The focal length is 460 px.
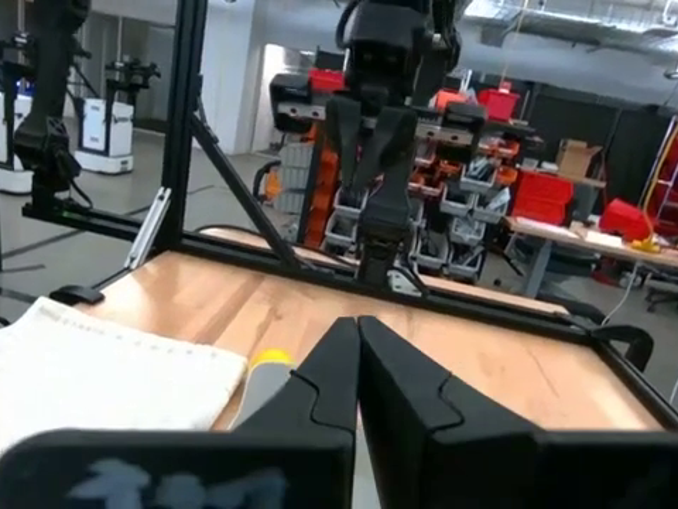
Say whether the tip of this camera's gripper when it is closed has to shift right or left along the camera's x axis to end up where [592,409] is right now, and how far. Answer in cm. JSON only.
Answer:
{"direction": "right", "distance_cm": 29.1}

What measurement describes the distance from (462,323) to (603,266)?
3412 millimetres

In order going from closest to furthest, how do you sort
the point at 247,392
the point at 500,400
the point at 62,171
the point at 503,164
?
1. the point at 247,392
2. the point at 500,400
3. the point at 62,171
4. the point at 503,164

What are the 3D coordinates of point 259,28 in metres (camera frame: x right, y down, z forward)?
(-0.787, -2.204, 4.411)

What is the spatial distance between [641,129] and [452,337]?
12.553ft

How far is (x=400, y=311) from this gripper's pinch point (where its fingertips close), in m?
0.606

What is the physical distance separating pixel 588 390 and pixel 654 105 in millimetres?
4015

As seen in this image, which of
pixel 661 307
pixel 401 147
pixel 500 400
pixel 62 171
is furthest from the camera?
pixel 661 307

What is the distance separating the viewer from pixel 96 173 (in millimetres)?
3613

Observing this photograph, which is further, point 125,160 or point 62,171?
point 125,160

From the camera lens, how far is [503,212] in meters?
2.087

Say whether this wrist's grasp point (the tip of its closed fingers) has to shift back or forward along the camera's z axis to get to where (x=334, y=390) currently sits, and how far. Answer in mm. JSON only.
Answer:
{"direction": "back", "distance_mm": 42}

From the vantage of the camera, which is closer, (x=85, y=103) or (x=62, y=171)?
(x=62, y=171)

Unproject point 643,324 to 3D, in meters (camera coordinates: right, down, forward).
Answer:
(2.165, 0.500, 3.379)

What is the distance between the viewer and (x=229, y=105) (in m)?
4.530

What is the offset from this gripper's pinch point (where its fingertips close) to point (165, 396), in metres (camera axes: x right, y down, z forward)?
(-0.152, 0.103, 0.273)

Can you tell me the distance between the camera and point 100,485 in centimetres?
3.4

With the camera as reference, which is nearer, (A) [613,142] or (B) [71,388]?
(B) [71,388]

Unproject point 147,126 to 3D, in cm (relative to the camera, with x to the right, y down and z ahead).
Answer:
(-168.2, -112.1, 389.2)

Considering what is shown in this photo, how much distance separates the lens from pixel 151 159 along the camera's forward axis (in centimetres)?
444.4

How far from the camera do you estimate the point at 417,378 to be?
7.3cm

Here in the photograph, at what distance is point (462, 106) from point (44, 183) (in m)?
0.683

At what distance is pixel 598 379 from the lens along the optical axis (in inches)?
24.64

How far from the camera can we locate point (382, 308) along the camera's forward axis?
70.2cm

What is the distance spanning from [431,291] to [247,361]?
0.389 metres

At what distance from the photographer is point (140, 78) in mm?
3642

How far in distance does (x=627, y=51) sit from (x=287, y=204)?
3.264m
